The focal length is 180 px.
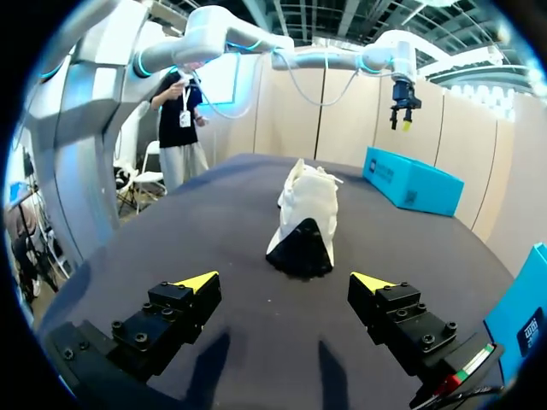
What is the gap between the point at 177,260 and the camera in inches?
8.16

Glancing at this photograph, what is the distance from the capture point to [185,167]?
50.66 inches

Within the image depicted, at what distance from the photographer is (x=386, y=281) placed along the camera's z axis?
0.209 m

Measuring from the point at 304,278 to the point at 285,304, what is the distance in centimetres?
4.7

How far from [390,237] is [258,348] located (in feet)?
1.022

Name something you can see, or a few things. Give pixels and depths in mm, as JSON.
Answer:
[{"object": "sneaker", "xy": [305, 219], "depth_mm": 198}]

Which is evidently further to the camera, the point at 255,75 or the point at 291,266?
the point at 255,75

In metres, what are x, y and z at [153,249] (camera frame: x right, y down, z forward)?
(-0.200, 0.060, 0.215)

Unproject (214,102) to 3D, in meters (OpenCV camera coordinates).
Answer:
(-0.798, -1.218, 1.664)

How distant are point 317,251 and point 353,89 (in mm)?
1876

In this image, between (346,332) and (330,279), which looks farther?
(330,279)

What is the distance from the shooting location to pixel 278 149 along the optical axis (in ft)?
6.055

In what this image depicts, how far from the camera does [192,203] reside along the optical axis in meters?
0.362

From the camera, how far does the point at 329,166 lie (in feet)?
2.881

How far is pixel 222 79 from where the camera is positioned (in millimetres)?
1549

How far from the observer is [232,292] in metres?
0.181

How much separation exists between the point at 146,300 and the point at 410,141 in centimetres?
224.4

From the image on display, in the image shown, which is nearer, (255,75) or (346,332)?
(346,332)
